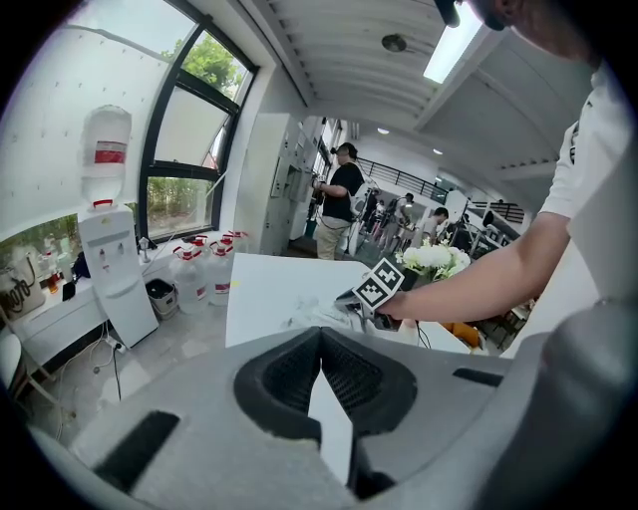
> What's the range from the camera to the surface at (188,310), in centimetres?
95
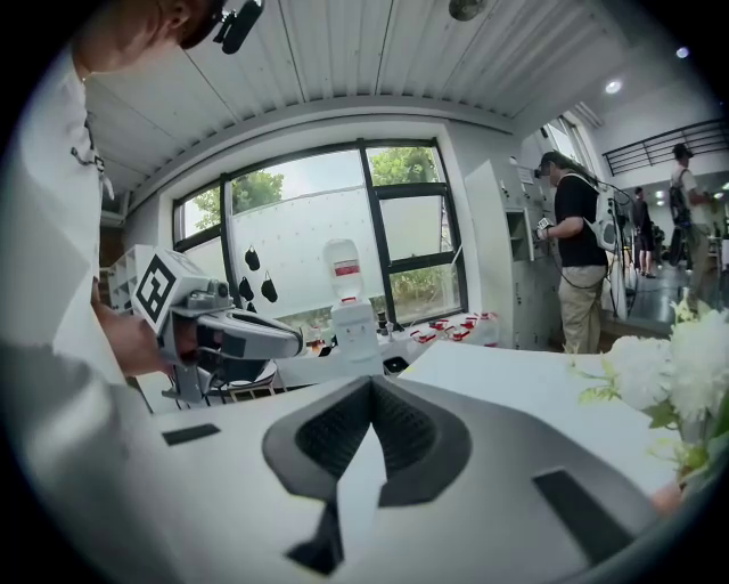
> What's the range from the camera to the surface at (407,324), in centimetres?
192
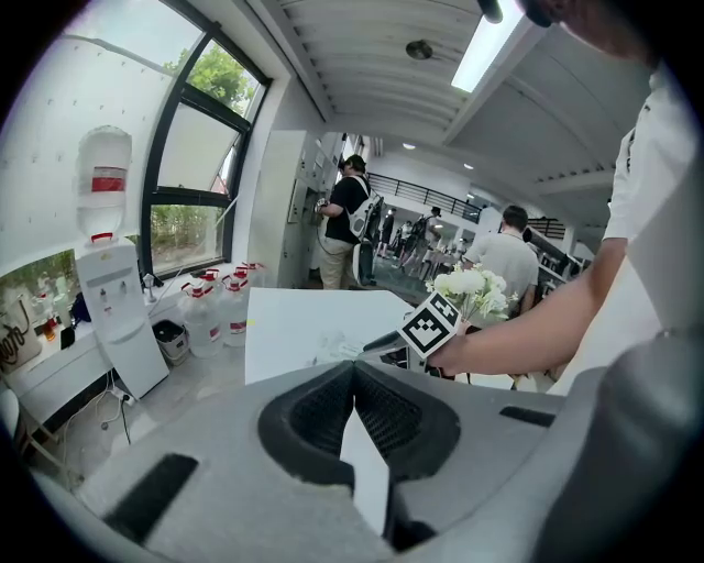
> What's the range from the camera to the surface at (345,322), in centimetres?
54
